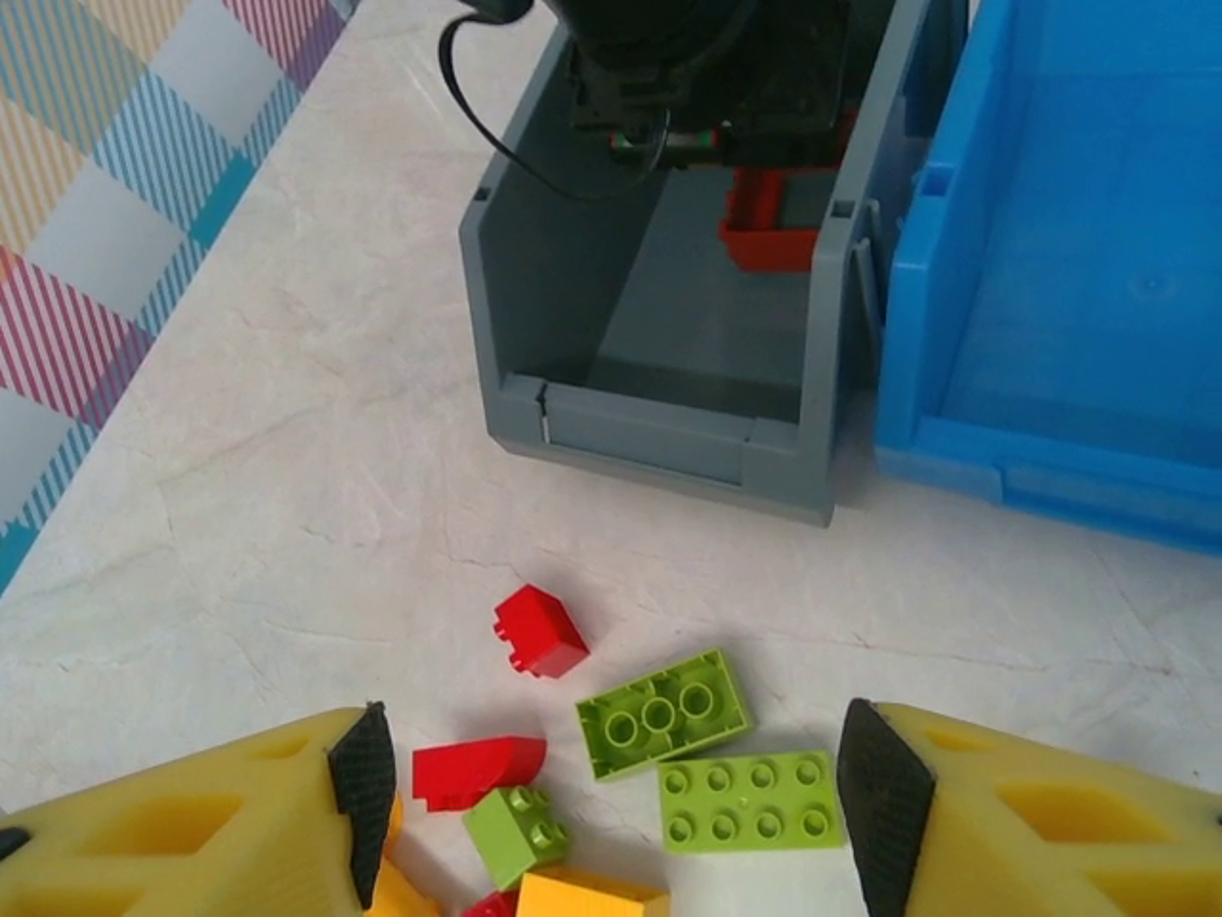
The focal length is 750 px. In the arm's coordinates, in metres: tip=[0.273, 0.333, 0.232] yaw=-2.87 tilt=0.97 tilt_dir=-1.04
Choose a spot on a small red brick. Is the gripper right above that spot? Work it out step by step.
Small red brick: at (543, 631)
Spot straight below the gripper: (817, 800)
Error right in the image: about -0.101 m
Error up in the image: about 0.066 m
Image right, in the arm's axes = (cos(yaw), sin(yaw)) = (cos(-2.87), sin(-2.87)) = (-0.963, -0.268)
Image up, in the arm's axes = (-sin(yaw), cos(yaw)) = (0.268, -0.963)
Move = error right * image right + error up * image up = -0.101 * (-0.963, -0.268) + 0.066 * (0.268, -0.963) = (0.115, -0.036) m
Goal = tip + move = (0.273, 0.333) + (0.115, -0.036) = (0.388, 0.297) m
Length of the move = sqrt(0.115^2 + (-0.036)^2) = 0.121 m
Lined up (within 0.02 m)? 0.121 >= 0.02, so no
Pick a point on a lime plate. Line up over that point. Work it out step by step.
Lime plate: at (749, 799)
Spot straight below the gripper: (817, 800)
Error right in the image: about -0.024 m
Error up in the image: about 0.000 m
Image right, in the arm's axes = (cos(yaw), sin(yaw)) = (cos(-2.87), sin(-2.87)) = (-0.963, -0.268)
Image up, in the arm's axes = (-sin(yaw), cos(yaw)) = (0.268, -0.963)
Move = error right * image right + error up * image up = -0.024 * (-0.963, -0.268) + 0.000 * (0.268, -0.963) = (0.023, 0.006) m
Goal = tip + move = (0.273, 0.333) + (0.023, 0.006) = (0.296, 0.339) m
Length of the move = sqrt(0.023^2 + 0.006^2) = 0.024 m
Lined up already (within 0.02 m)? 0.024 >= 0.02, so no
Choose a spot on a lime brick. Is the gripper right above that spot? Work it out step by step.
Lime brick: at (663, 713)
Spot straight below the gripper: (817, 800)
Error right in the image: about -0.055 m
Error up in the image: about 0.033 m
Image right, in the arm's axes = (cos(yaw), sin(yaw)) = (cos(-2.87), sin(-2.87)) = (-0.963, -0.268)
Image up, in the arm's axes = (-sin(yaw), cos(yaw)) = (0.268, -0.963)
Move = error right * image right + error up * image up = -0.055 * (-0.963, -0.268) + 0.033 * (0.268, -0.963) = (0.062, -0.017) m
Goal = tip + move = (0.273, 0.333) + (0.062, -0.017) = (0.335, 0.316) m
Length of the move = sqrt(0.062^2 + (-0.017)^2) = 0.064 m
Lined up (within 0.02 m)? 0.064 >= 0.02, so no
